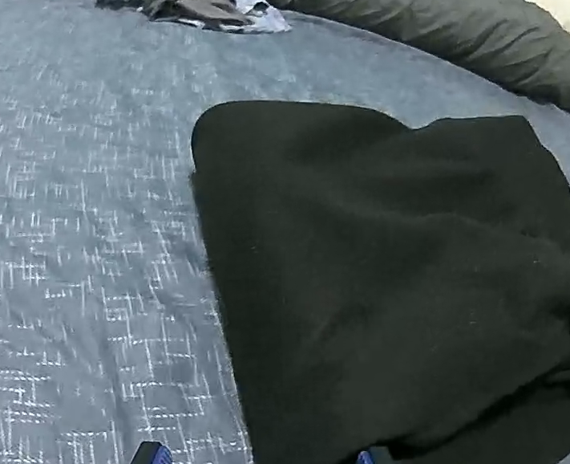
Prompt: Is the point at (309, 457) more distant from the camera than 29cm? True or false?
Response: False.

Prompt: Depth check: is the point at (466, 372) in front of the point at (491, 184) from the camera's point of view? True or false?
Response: True.

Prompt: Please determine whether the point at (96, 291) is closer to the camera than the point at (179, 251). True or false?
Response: True.

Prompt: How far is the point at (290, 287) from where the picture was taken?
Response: 18.9cm.

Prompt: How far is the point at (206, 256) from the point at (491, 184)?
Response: 15.3cm.

